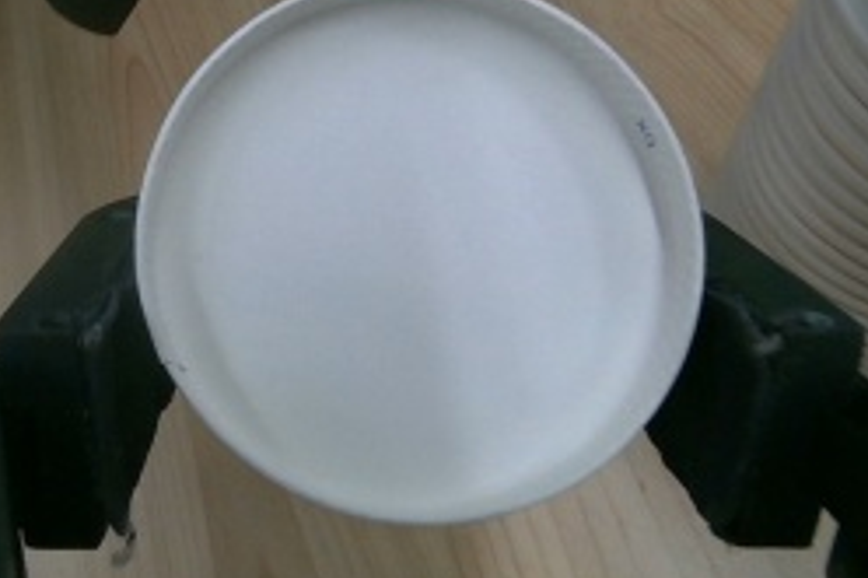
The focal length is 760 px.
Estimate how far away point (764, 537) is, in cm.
7.5
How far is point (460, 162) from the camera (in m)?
0.080
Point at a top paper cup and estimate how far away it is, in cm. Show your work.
Location: (425, 250)
Edge pixels: (138, 246), (701, 246)
Size in the image = 701 - 138 = 563 px
Actual size ~ 5.6 cm
Distance from the camera = focal length * actual size / size in the image = 760 * 5.6 / 563 = 7.6 cm
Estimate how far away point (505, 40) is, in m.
0.081
